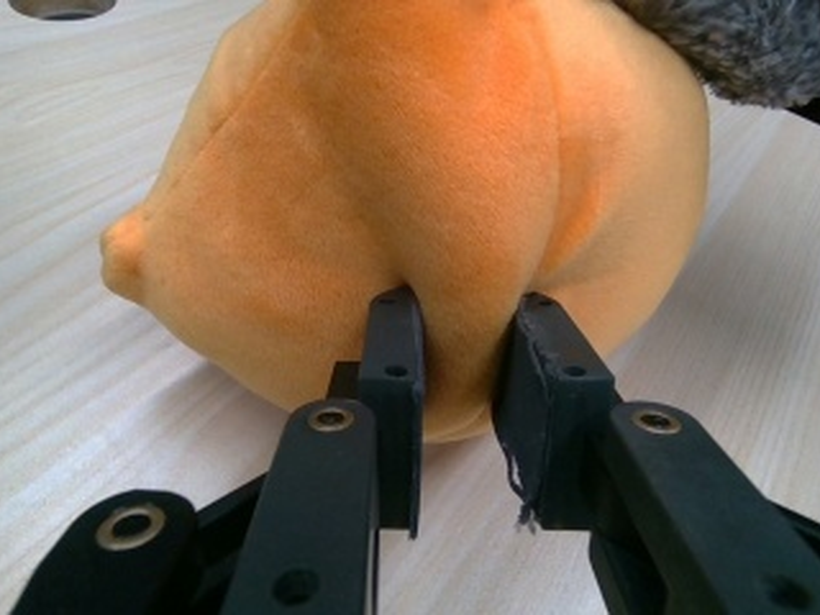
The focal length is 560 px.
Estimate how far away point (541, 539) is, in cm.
14.4
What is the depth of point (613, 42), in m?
0.091
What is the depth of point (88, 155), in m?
0.213
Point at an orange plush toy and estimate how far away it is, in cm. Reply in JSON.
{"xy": [444, 147], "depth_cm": 8.1}
